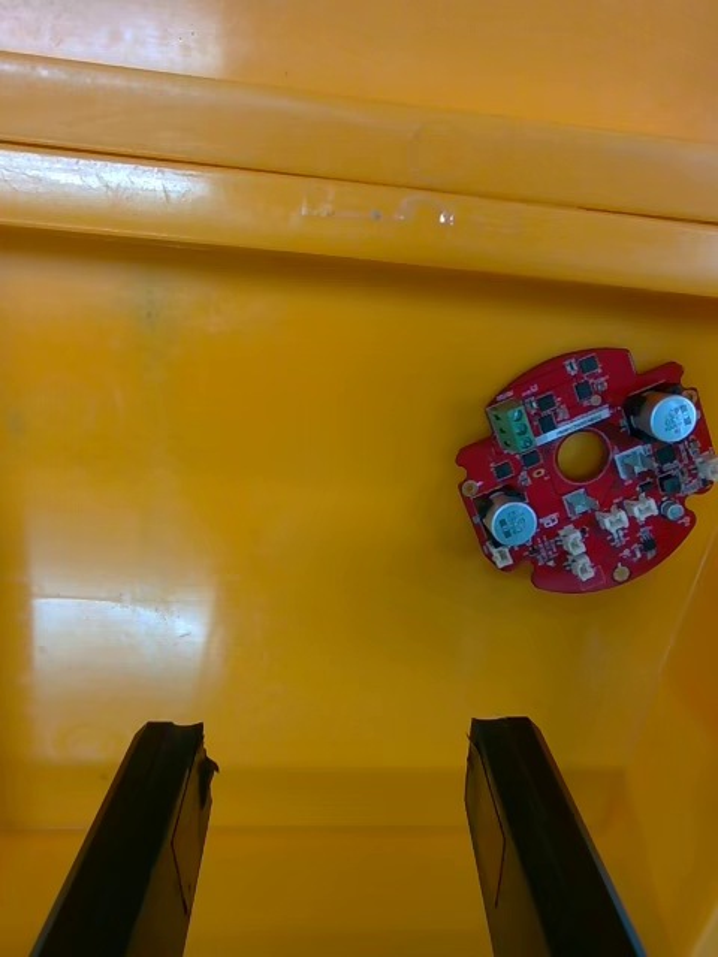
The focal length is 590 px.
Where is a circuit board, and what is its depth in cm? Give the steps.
Position in the image: (657, 443)
Endpoints: (551, 360), (625, 582)
Size in the image = √((625 - 551)² + (582 - 360)²) = 234 px
True size ≈ 8.9 cm
Distance from the camera = focal length × true size / size in the image = 590 × 8.9 / 234 = 22.4 cm
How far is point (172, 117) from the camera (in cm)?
11.4
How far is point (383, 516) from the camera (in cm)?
22.3
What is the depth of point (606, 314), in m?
0.199
